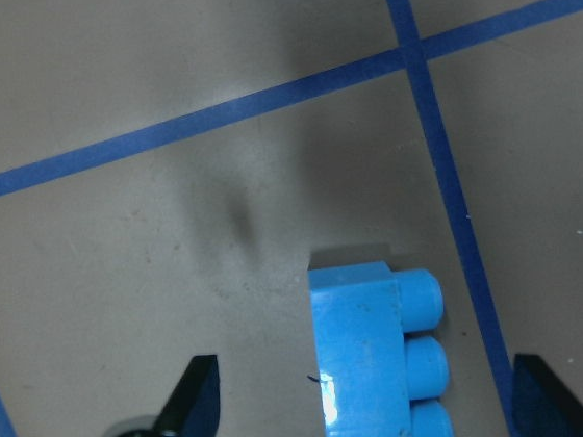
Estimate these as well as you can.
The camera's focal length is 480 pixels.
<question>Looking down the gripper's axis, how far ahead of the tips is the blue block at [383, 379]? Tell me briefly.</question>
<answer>About 4.1 cm along the axis.</answer>
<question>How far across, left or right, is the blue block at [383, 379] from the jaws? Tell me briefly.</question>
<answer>Looks like 0.9 cm right.</answer>
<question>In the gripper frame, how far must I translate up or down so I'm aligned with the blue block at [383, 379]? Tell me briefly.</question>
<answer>Nudge it 2.7 cm down.</answer>
